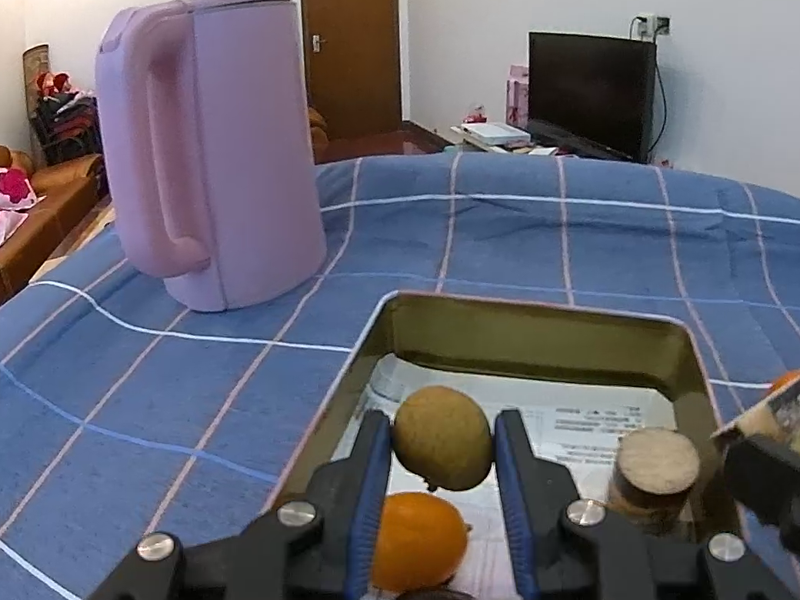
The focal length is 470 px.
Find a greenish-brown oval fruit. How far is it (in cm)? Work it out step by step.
Position in the image: (444, 440)
Edge pixels: (443, 386), (443, 488)
Span in the image = 488 - 386 = 102 px
Actual span: about 2.6 cm
Distance = focal length * actual span / span in the image = 470 * 2.6 / 102 = 12.0 cm
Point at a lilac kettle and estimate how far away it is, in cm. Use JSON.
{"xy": [200, 82], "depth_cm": 22.7}
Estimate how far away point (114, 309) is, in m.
0.286
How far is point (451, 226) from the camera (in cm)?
37.1
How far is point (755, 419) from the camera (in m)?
0.092
